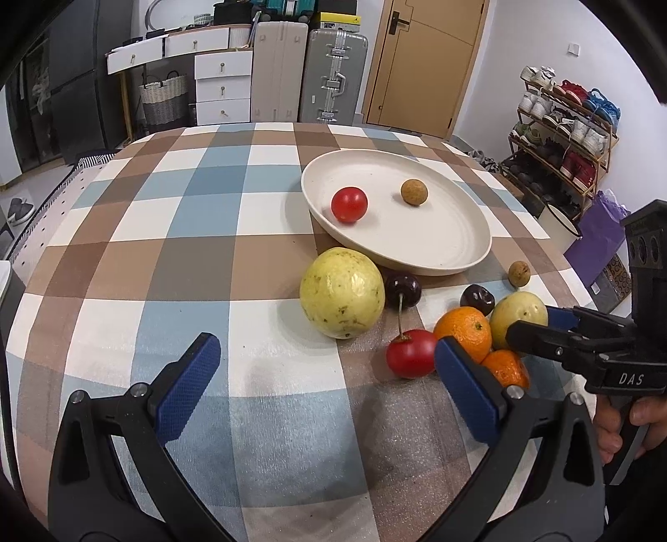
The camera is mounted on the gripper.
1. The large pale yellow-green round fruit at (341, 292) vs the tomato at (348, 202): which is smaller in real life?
The tomato
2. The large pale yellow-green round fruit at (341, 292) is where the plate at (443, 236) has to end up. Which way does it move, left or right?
Left
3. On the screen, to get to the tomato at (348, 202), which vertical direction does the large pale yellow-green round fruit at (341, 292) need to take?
Up
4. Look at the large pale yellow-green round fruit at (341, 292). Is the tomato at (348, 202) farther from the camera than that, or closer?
Farther
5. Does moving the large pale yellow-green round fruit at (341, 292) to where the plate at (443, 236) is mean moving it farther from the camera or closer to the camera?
Farther
